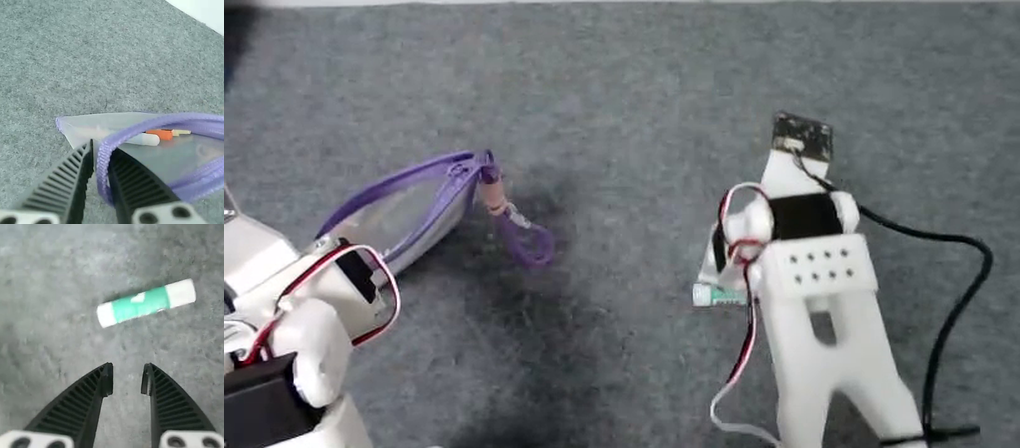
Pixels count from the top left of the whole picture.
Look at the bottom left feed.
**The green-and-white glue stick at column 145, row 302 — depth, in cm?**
About 17.4cm.

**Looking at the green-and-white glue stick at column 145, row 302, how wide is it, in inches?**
About 0.7in.

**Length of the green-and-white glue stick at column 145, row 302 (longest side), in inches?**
About 3.3in.

